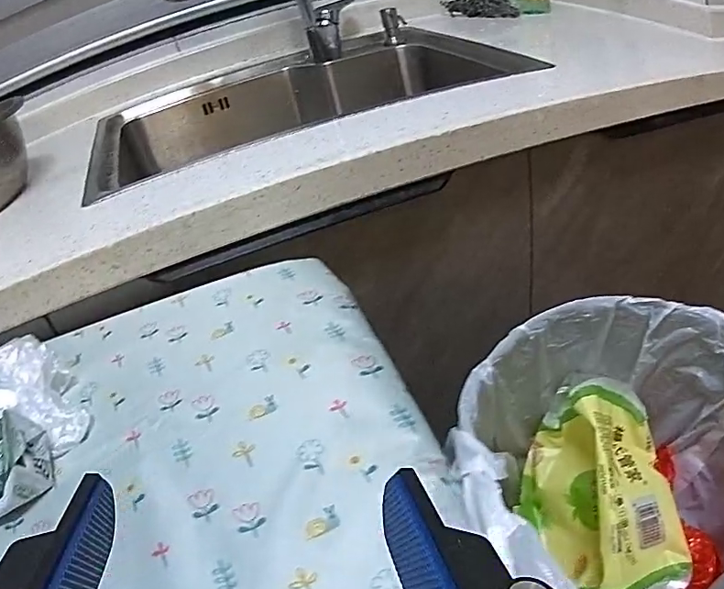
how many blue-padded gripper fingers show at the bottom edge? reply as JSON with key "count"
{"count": 2}
Looking at this photo, what's the depth of the speckled stone counter at 246,204?
0.475 meters from the camera.
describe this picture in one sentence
A gripper is over a flower-and-snail patterned cover in a kitchen, with a lined bin holding a yellow-green packet on the right and a steel sink in a pale speckled counter behind.
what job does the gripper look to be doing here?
It looks like it's clearing rubbish off the covered surface and into the bin.
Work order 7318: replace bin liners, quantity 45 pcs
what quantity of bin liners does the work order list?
The work order lists 45 pcs.
